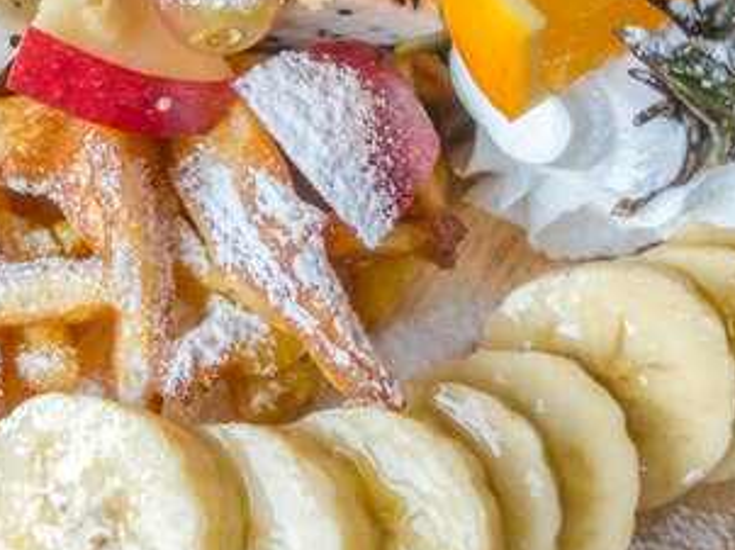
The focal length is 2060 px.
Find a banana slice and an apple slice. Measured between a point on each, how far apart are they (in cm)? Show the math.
Banana slice: at (570, 458), depth ≈ 26.1 cm
Apple slice: at (120, 62), depth ≈ 27.6 cm
Gap across the image ≈ 7.6 cm
Depth gap = 27.6 - 26.1 = 1.5 cm
Distance = sqrt(gap across the image^2 + depth gap^2) = sqrt(7.6^2 + 1.5^2) = 7.7 cm
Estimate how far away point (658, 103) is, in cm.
27.4
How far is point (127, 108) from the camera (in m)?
0.279
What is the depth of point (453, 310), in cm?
29.4
